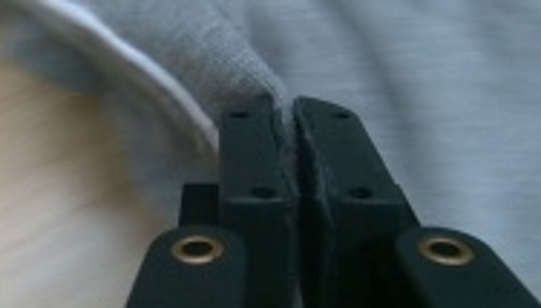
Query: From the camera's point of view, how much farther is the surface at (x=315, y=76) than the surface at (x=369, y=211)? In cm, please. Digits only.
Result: 10.9
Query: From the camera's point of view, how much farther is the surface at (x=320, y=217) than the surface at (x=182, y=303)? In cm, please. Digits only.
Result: 2.1
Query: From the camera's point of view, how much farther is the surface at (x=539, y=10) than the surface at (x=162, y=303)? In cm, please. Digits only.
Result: 14.8
